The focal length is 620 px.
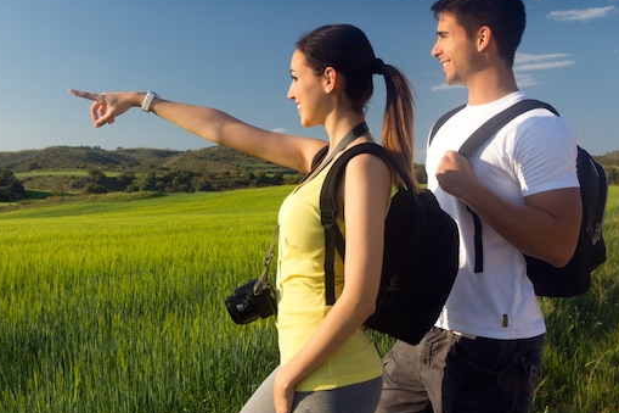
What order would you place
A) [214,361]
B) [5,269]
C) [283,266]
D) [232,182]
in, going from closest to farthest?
[283,266] < [214,361] < [5,269] < [232,182]

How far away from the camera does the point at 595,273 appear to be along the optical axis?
8.34 metres

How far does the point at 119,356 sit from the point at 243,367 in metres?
0.75

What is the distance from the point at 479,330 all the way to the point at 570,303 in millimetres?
4747

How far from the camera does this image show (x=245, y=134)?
8.18 ft

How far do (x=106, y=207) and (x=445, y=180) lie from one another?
161 ft

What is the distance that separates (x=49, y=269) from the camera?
767cm

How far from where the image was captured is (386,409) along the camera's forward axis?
2.54 meters

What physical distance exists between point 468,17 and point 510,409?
4.57 feet

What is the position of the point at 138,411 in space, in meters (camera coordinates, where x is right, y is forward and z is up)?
(-0.84, 3.03, -1.00)

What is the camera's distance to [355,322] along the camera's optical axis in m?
1.68

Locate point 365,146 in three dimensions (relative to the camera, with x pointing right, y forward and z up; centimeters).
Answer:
(15, 169, 16)

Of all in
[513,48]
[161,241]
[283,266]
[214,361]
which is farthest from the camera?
[161,241]

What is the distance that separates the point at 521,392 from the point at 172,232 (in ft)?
44.3

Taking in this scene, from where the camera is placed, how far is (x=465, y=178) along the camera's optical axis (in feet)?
6.57

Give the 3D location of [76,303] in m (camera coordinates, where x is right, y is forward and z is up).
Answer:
(-2.07, 5.45, -0.86)

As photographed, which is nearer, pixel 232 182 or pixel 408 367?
pixel 408 367

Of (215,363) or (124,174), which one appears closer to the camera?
(215,363)

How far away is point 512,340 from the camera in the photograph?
218 centimetres

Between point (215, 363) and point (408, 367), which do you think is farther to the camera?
point (215, 363)

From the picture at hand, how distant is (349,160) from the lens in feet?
5.54

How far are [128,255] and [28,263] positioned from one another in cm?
142

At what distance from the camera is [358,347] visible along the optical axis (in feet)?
5.91
